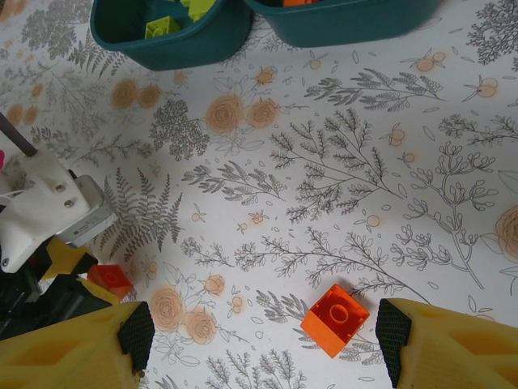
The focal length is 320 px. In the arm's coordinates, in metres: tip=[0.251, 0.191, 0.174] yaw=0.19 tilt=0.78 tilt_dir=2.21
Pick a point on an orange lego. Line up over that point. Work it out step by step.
Orange lego: at (333, 320)
Where the gripper would land: (345, 290)
Error right in the picture ≈ -0.007 m
Error up in the picture ≈ -0.019 m
Picture right, in the arm's axes = (cos(yaw), sin(yaw)) = (cos(0.19), sin(0.19)) = (0.982, 0.189)
Picture up, in the arm's axes = (-sin(yaw), cos(yaw)) = (-0.189, 0.982)
Move = error right × picture right + error up × picture up = -0.007 × (0.982, 0.189) + (-0.019) × (-0.189, 0.982) = (-0.003, -0.020) m
Target = tip + move = (0.251, 0.191) + (-0.003, -0.020) = (0.248, 0.171) m
Distance to move = √((-0.003)² + (-0.020)²) = 0.02022 m
Lined up before moving (within 0.02 m)? 0.02022 ≥ 0.02, so no
